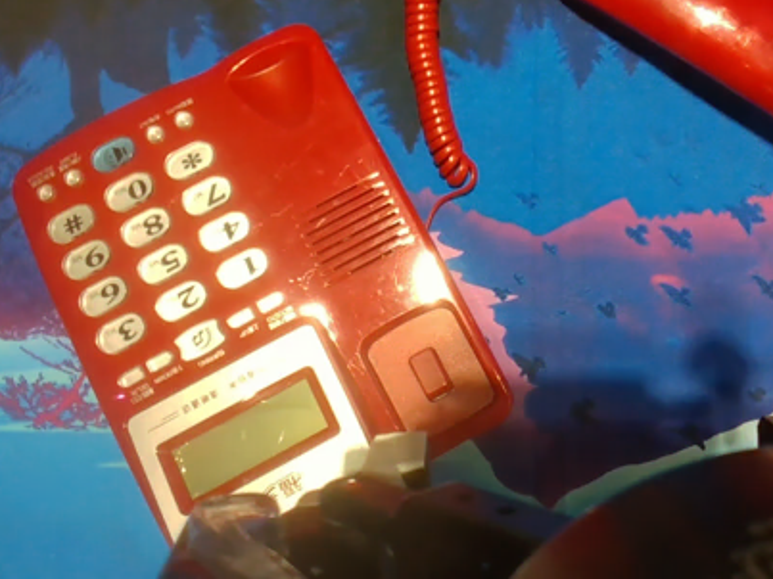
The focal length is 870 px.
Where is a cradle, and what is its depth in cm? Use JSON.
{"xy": [384, 280], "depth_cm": 38.3}
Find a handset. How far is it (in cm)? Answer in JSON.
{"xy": [762, 46], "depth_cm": 38.4}
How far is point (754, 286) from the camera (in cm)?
42.6
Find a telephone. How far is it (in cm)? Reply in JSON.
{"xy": [225, 273], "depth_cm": 38.2}
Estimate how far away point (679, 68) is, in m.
0.423
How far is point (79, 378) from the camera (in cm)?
42.7
